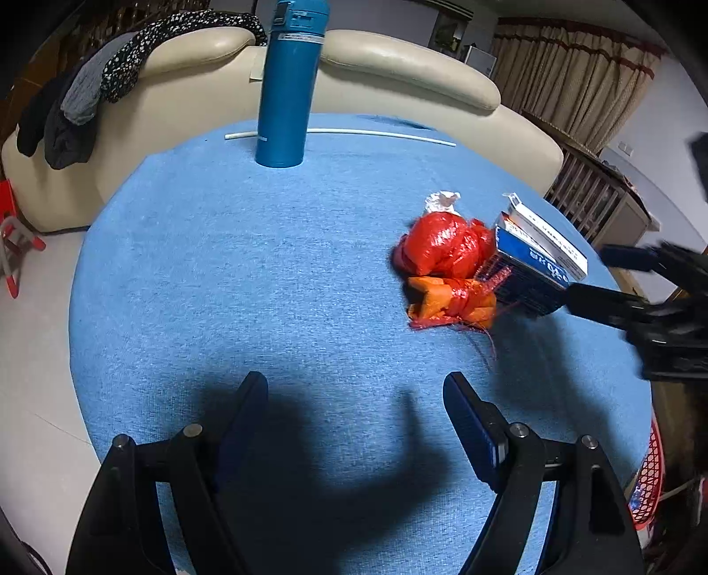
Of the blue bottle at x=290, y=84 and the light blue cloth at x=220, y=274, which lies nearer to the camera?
the light blue cloth

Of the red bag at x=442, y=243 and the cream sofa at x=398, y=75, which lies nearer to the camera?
the red bag

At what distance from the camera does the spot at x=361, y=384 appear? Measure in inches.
5.9 inches

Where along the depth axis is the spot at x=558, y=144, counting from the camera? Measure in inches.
56.4 inches

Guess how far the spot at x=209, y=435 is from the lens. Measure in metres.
0.066 metres

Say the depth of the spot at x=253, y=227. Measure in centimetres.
21.6 centimetres

